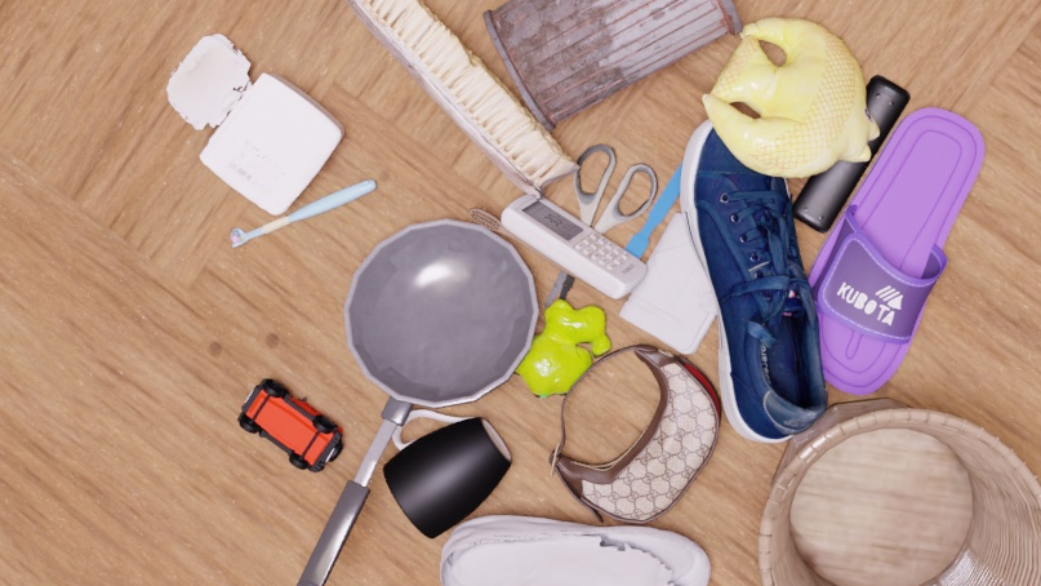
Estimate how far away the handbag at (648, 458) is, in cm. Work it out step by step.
Edges: (693, 363), (580, 503)
Actual size across the line of sight ≈ 16.5 cm
Size in the image = √((693 - 580)² + (503 - 363)²) = 180 px
Focal length ≈ 1180 px
Distance = focal length × actual size / size in the image = 1180 × 16.5 / 180 = 108.2 cm
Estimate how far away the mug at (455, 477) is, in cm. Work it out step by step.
Edges: (396, 503), (502, 438)
Actual size across the line of sight ≈ 11.6 cm
Size in the image = √((502 - 396)² + (503 - 438)²) = 124 px
Distance = focal length × actual size / size in the image = 1180 × 11.6 / 124 = 110.4 cm
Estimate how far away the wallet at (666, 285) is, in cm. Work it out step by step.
Edges: (685, 216), (629, 323)
Actual size across the line of sight ≈ 11.1 cm
Size in the image = √((685 - 629)² + (323 - 216)²) = 121 px
Distance = focal length × actual size / size in the image = 1180 × 11.1 / 121 = 108.2 cm
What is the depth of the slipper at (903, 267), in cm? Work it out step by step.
Edges: (952, 112), (829, 385)
Actual size across the line of sight ≈ 26.4 cm
Size in the image = √((952 - 829)² + (385 - 112)²) = 299 px
Distance = focal length × actual size / size in the image = 1180 × 26.4 / 299 = 104.2 cm
